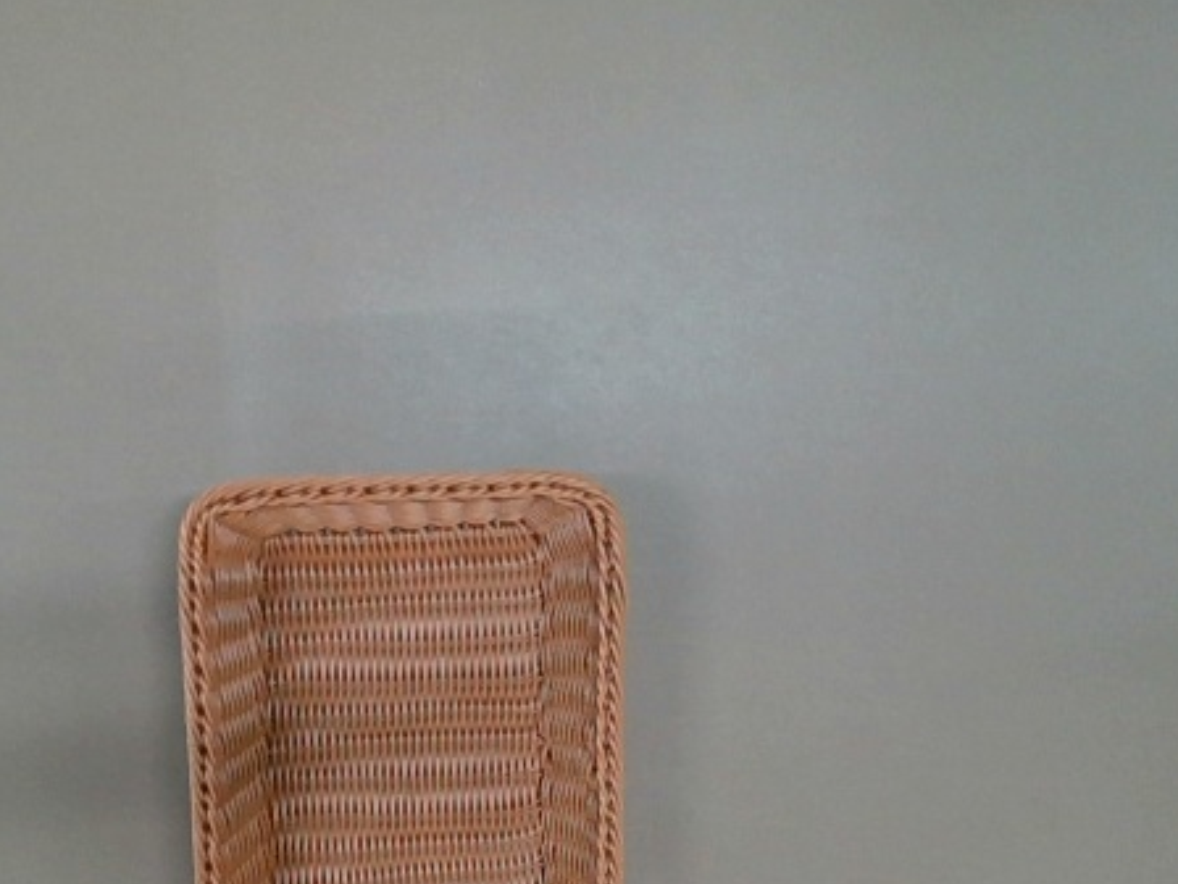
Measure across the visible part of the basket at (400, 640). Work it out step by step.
Actual span ≈ 23.8 cm
Edges: (193, 774), (618, 758)
Apparent span = sqrt((618 - 193)^2 + (774 - 758)^2) = 425 px
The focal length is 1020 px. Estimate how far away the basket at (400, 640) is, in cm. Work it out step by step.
Depth = focal length * actual span / apparent span = 1020 * 23.8 / 425 = 57.1 cm
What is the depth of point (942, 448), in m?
0.620
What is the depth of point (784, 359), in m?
0.608
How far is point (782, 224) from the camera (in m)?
0.597
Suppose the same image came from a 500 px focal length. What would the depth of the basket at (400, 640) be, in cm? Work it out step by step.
Depth = focal length * actual span / apparent span = 500 * 23.8 / 425 = 28.0 cm
